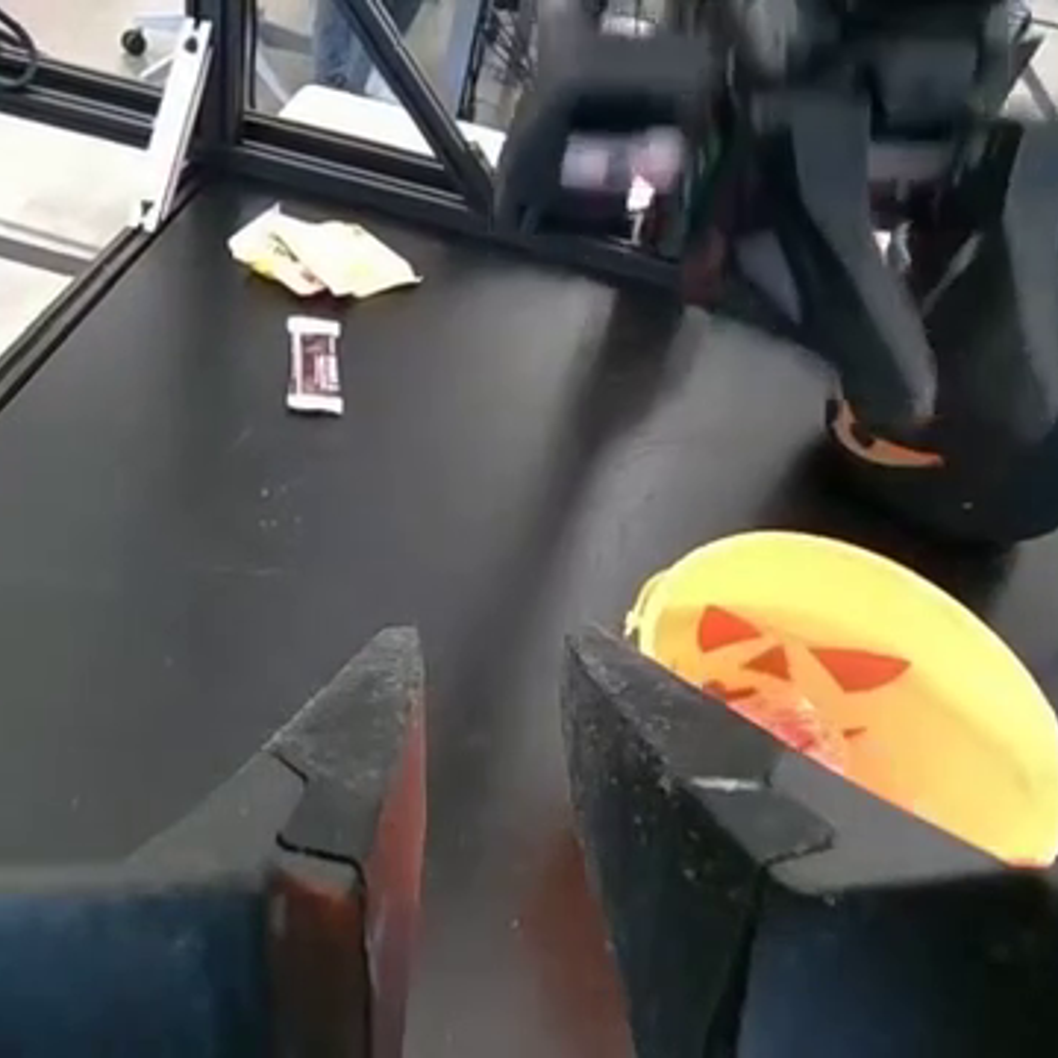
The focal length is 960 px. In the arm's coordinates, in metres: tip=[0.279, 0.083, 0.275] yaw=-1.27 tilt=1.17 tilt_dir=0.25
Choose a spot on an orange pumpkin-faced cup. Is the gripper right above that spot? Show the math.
Orange pumpkin-faced cup: at (818, 636)
Where the gripper would land: below the image
Gap right in the image ≈ 0.189 m
Gap up in the image ≈ 0.187 m
Image right, in the arm's axes = (cos(yaw), sin(yaw)) = (cos(-1.27), sin(-1.27)) = (0.296, -0.955)
Image up, in the arm's axes = (-sin(yaw), cos(yaw)) = (0.955, 0.296)
Move = gap right · image right + gap up · image up = 0.189 · (0.296, -0.955) + 0.187 · (0.955, 0.296) = (0.235, -0.125) m
Target = tip + move = (0.279, 0.083) + (0.235, -0.125) = (0.514, -0.042) m
Distance to move = √(0.235² + (-0.125)²) = 0.266 m
Lined up (within 0.02 m)? 0.266 ≥ 0.02, so no
